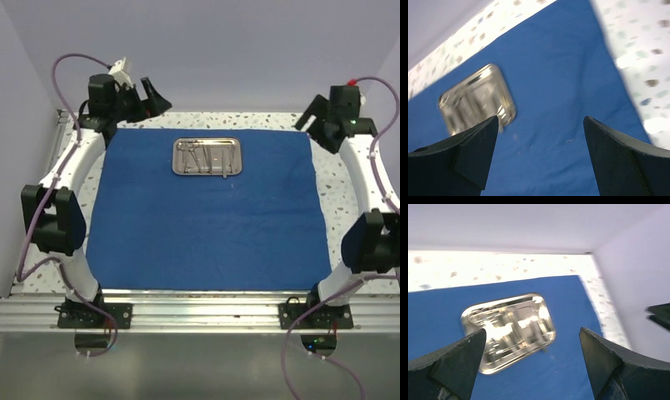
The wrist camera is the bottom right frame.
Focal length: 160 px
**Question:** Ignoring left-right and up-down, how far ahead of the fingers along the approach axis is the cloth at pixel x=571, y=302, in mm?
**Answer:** Approximately 299 millimetres.

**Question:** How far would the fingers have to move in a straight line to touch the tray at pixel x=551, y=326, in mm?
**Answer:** Approximately 338 millimetres.

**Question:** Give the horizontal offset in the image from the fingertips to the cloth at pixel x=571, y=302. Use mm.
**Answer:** 117 millimetres right.

